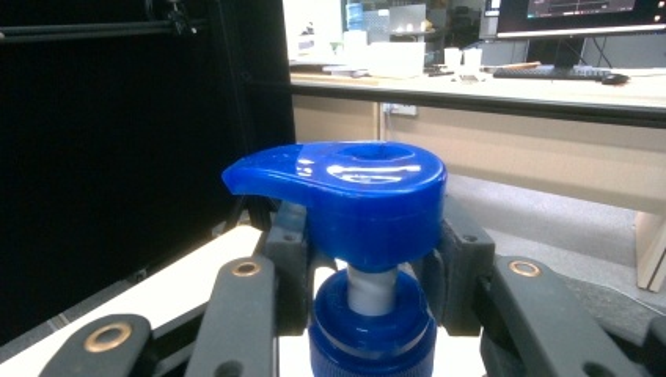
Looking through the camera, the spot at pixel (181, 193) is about 141.9 cm away.
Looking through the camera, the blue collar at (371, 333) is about 7.7 cm away.
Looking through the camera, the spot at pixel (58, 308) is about 118.0 cm away.
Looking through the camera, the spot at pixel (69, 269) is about 116.6 cm away.
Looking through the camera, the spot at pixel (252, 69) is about 141.0 cm away.
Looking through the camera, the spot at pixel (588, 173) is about 122.6 cm away.
